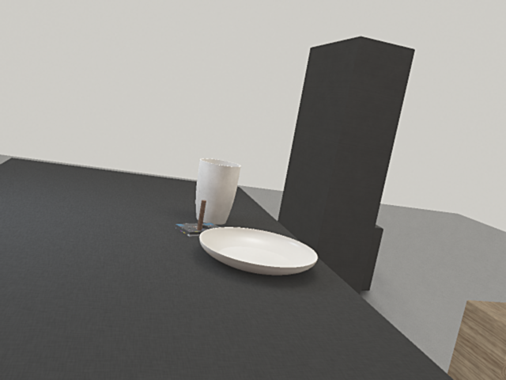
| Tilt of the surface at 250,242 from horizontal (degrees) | 25 |
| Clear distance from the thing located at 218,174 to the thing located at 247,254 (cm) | 11.5 |
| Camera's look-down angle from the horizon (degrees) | 10 |
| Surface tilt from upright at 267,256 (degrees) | 90 |
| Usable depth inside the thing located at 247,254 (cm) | 2.8 |
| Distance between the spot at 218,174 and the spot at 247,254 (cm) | 22.7 |
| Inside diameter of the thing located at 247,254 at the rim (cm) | 21.7 |
